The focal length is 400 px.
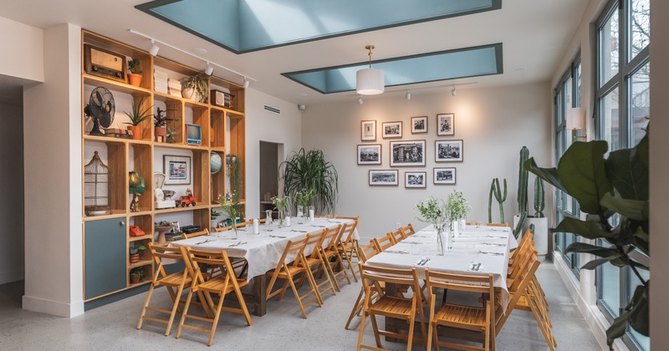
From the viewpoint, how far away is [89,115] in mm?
4609

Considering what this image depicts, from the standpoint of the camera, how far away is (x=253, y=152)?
730 cm

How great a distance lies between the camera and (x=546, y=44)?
5.05 metres

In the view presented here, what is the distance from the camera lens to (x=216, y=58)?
5.43 metres

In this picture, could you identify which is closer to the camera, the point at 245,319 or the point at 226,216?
the point at 245,319

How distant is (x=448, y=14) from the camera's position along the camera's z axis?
13.2ft

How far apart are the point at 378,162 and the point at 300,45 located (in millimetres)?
3784

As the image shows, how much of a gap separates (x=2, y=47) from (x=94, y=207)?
1861 mm

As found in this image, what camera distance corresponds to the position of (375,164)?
325 inches

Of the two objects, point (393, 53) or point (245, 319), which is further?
point (393, 53)

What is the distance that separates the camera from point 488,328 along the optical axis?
2715 millimetres

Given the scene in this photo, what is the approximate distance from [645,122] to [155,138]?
520cm

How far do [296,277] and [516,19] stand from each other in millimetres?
4210

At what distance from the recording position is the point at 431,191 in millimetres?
7801

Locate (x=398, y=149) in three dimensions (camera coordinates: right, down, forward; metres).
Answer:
(1.28, -0.53, 8.03)

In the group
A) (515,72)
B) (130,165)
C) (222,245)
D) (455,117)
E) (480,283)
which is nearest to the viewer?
(480,283)

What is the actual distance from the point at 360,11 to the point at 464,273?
2.99 m

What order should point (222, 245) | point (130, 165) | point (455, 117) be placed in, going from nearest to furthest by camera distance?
point (222, 245)
point (130, 165)
point (455, 117)

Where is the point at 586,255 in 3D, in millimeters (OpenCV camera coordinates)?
(2629, 833, 4188)

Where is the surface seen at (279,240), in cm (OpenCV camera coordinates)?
(-59, 70, 434)

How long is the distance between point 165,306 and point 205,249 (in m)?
1.18

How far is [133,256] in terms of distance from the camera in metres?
5.00

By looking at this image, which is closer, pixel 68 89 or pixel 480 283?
pixel 480 283
